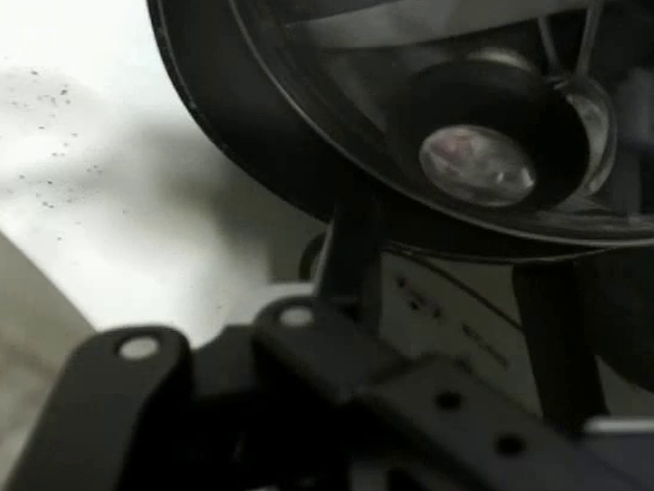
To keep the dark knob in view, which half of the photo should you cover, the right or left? left
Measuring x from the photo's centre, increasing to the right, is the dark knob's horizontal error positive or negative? positive
